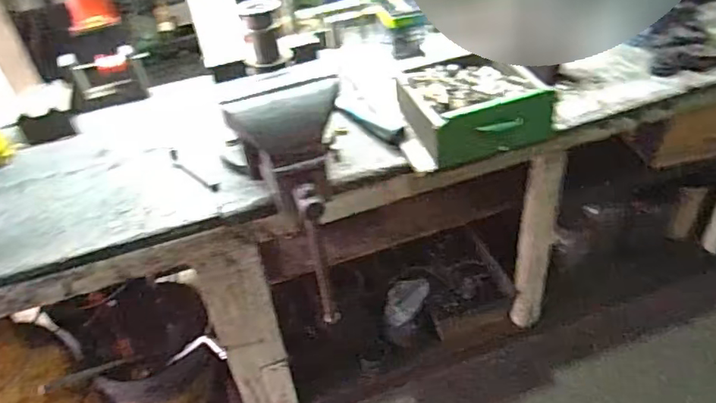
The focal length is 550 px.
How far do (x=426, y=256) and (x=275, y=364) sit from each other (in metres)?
0.569

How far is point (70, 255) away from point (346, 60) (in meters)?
0.829

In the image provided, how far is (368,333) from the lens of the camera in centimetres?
169.6

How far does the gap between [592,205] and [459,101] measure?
111.6 cm

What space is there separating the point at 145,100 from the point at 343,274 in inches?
29.04

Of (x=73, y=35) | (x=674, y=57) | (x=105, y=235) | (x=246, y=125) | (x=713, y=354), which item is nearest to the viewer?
(x=246, y=125)

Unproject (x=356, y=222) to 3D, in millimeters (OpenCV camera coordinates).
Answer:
(-5, 59, 1553)

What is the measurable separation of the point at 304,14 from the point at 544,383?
1.430 m

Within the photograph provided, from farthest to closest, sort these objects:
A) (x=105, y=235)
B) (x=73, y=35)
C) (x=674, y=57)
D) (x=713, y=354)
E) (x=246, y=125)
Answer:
(x=713, y=354), (x=73, y=35), (x=674, y=57), (x=105, y=235), (x=246, y=125)

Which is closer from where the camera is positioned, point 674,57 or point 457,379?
point 674,57

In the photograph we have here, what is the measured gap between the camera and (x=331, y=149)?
1.188 m

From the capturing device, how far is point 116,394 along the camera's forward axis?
1.456 meters

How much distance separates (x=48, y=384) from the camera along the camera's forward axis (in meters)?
1.328

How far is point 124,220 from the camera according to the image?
1120 millimetres

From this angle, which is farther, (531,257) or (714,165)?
(714,165)

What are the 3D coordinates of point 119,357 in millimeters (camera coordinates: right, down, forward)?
(-634, 414, 1469)

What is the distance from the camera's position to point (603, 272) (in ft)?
6.654

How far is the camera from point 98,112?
53.50 inches

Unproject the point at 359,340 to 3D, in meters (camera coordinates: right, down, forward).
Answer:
(0.003, 0.425, 1.686)

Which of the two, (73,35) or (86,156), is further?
(73,35)

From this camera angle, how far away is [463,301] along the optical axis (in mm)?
1743

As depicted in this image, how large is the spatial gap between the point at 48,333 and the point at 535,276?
133.0 cm

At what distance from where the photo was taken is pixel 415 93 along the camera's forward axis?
3.704 ft
